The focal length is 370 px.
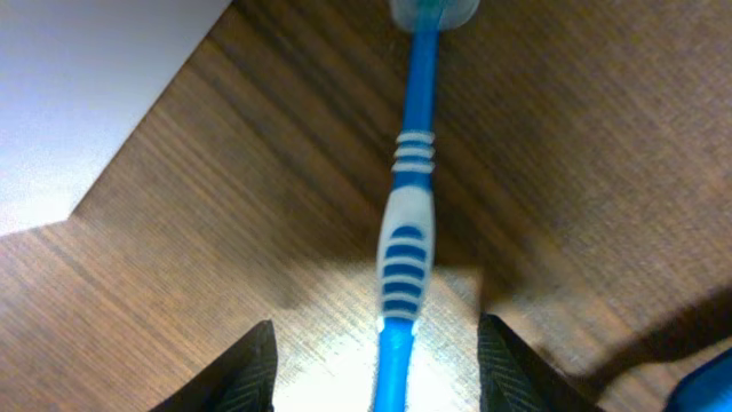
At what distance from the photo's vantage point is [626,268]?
99 mm

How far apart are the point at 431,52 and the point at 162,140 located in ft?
0.25

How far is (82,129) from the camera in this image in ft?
0.28

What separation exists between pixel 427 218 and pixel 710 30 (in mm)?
82

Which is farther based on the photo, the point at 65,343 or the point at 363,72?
the point at 65,343

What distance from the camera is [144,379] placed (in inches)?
4.56

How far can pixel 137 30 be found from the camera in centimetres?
7.3

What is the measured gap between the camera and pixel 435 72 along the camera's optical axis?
89mm

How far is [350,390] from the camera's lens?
4.38 inches

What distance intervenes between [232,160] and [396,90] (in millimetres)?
48

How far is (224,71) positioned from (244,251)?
4.9 centimetres

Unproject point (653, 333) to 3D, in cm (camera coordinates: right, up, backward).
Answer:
(8.0, -3.6, -10.1)

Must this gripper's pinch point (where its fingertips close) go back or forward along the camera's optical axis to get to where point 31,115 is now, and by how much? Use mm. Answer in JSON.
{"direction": "back", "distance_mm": 26}

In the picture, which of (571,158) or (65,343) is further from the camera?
(65,343)

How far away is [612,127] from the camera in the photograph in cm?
9.4

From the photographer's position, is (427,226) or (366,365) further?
(366,365)

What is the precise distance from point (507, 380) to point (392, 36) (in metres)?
0.08

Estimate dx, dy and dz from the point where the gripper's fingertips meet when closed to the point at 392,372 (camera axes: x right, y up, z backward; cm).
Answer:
(0.8, -0.9, -0.1)

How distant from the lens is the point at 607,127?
0.09 metres

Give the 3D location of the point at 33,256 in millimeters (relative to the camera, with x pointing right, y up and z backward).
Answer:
(-99, -16, -111)

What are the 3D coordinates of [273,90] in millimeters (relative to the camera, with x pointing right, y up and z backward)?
(-23, 30, -98)

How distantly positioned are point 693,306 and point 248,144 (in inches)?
5.04

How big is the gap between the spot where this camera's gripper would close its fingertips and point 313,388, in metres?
0.03

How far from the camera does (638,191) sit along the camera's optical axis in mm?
95

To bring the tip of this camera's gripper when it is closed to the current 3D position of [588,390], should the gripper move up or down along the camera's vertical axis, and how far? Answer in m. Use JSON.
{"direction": "down", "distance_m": 0.019}
